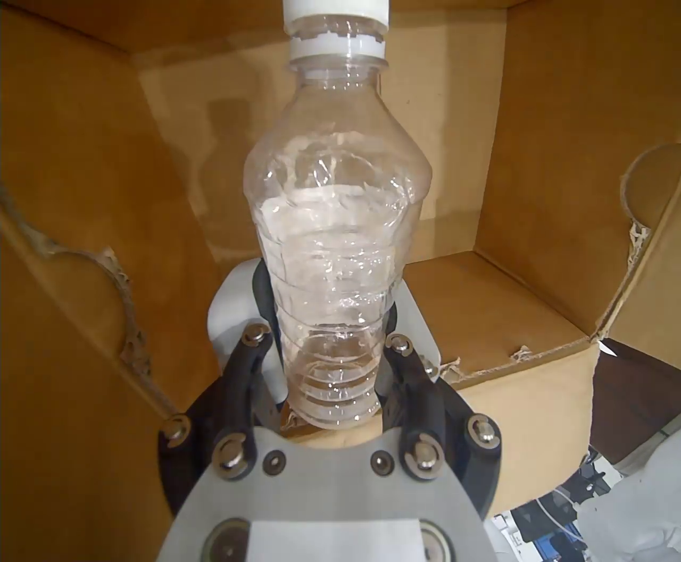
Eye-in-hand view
Tell me the distance from the viewpoint to the surface at (233, 77). Report lengths in cm. Just the number. -> 17.7
What's the range from the camera to the surface at (490, 332)? Report lengths in cm. Just the number. -> 20.1
How far back from the lens is the surface at (227, 443)? Report lengths in cm. Just the number. -> 6.1
Which has the larger depth value, the surface at (309, 147) or the surface at (598, 269)? -> surface at (598, 269)
What depth would a depth sensor at the camera report for the surface at (97, 331)? Report lengths in cm. Just the number. -> 9.7
